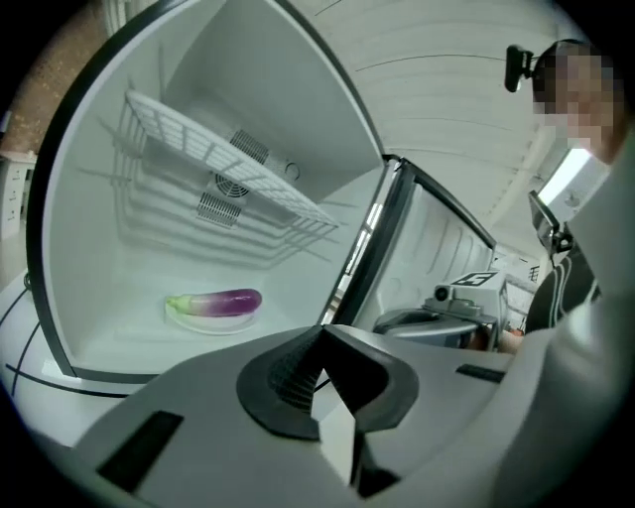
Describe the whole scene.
A small fridge with a white interior stands open, with a wire rack inside and a purple eggplant on a white dish at the bottom. A gripper with black parts is in the foreground, facing the fridge. On the right are a person whose face is blurred and another device with a black-and-white marker on it.
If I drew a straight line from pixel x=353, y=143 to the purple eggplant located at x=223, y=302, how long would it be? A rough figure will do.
About 389 millimeters
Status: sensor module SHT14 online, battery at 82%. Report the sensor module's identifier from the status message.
SHT14
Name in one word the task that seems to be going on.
Grasping
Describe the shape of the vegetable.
Long and rounded, slightly tapered
